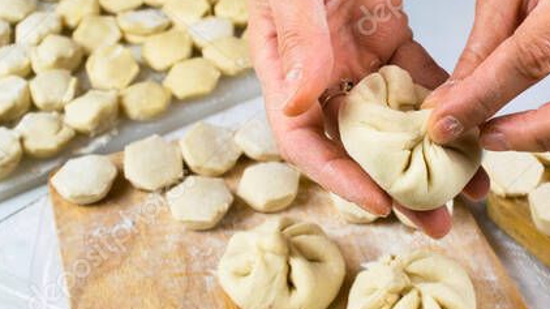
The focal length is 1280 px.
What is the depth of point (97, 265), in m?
0.702
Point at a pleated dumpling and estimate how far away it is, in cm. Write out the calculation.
Pixel: (404, 141)
Endpoints: (355, 88), (455, 196)
Apparent size = √((455 − 355)² + (196 − 88)²) = 147 px
Actual size ≈ 7.0 cm
Depth = focal length × actual size ÷ apparent size = 1280 × 7.0 ÷ 147 = 61.0 cm
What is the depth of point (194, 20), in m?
0.876
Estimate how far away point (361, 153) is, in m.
0.609
